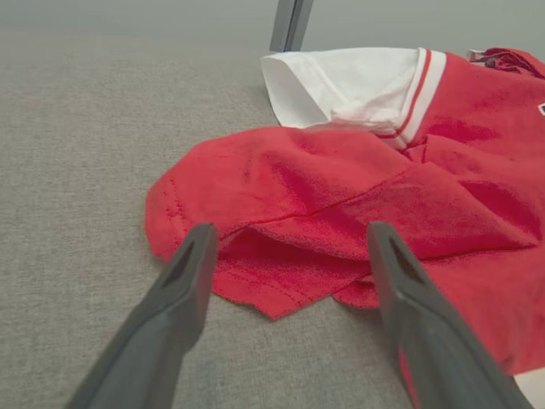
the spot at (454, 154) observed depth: 0.193 m.
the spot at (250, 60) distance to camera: 0.362 m.
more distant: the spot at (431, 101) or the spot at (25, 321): The spot at (431, 101).
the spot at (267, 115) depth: 0.281 m.
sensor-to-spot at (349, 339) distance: 0.167 m.
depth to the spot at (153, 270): 0.170 m.
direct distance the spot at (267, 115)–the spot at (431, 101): 0.114 m.
